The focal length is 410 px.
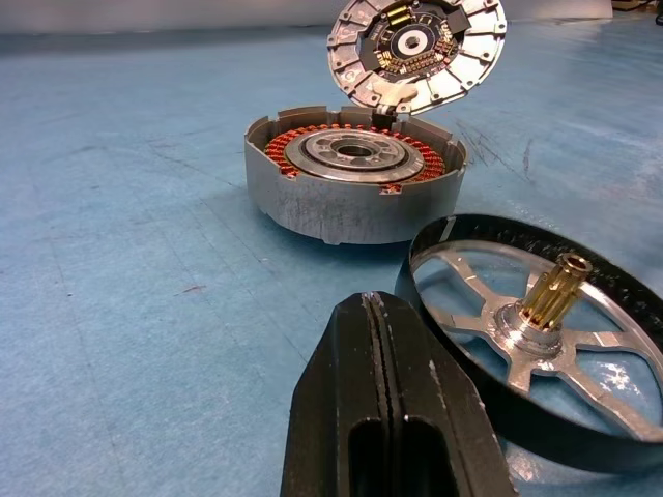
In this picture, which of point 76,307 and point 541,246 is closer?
point 76,307

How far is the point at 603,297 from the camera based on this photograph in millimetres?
155

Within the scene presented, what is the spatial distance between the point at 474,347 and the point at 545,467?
38 mm

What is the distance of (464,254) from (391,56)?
0.397ft

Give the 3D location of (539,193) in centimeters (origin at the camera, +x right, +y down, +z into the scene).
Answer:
(11.2, -3.2, 21.8)

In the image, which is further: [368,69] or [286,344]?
[368,69]

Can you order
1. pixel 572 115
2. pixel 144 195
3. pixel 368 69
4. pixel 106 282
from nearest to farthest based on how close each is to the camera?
pixel 106 282, pixel 144 195, pixel 368 69, pixel 572 115

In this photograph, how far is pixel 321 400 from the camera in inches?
2.57

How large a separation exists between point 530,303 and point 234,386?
94 millimetres

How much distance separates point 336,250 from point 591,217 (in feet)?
0.440

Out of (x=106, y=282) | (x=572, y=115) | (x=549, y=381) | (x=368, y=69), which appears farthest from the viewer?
(x=572, y=115)

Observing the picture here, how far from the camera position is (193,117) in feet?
0.874

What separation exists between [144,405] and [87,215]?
0.104m

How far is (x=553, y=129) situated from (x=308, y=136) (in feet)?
0.672

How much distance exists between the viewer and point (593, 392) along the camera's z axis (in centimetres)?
11.5

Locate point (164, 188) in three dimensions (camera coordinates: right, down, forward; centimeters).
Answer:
(-8.2, -3.1, 19.7)

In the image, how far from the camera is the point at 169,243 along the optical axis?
166 mm

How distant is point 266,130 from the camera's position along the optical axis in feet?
0.621

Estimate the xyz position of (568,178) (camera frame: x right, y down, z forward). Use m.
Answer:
(0.137, -0.043, 0.234)

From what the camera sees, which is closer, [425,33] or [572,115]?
[425,33]

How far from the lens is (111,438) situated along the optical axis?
104 mm

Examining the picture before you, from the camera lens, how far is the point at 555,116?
1.031ft

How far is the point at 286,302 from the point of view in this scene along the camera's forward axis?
0.476ft
